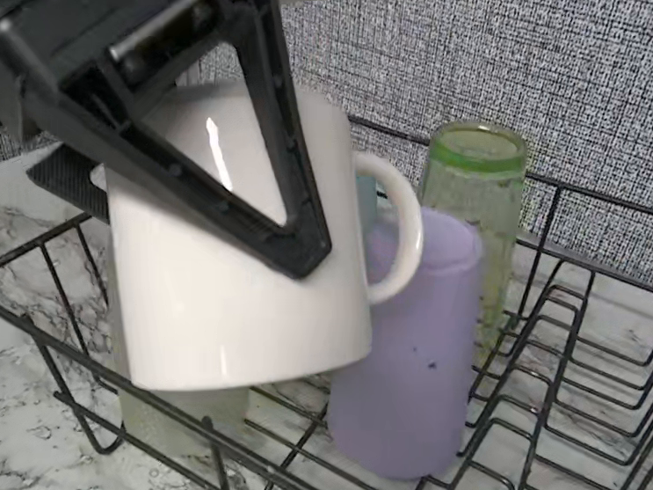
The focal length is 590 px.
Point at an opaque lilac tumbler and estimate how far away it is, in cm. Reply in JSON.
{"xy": [397, 395], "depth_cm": 31.7}
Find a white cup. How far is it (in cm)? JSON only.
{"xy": [228, 322], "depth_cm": 16.8}
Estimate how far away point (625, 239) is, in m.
0.599
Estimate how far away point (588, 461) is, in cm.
40.1
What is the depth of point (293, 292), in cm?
17.1
